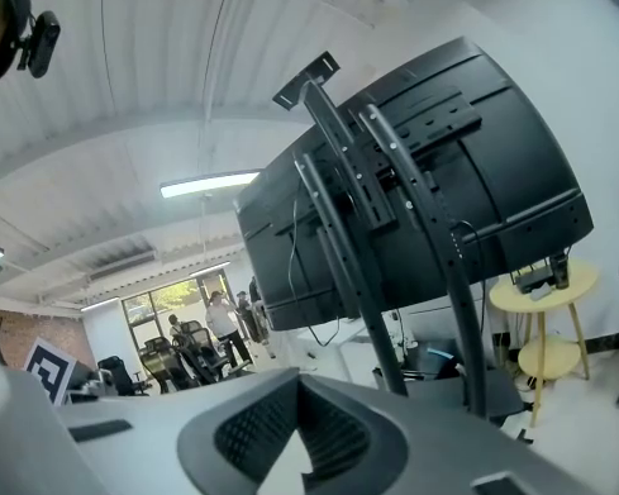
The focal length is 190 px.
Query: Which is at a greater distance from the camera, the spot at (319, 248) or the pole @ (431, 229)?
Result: spot at (319, 248)
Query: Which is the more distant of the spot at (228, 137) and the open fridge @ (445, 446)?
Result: not visible
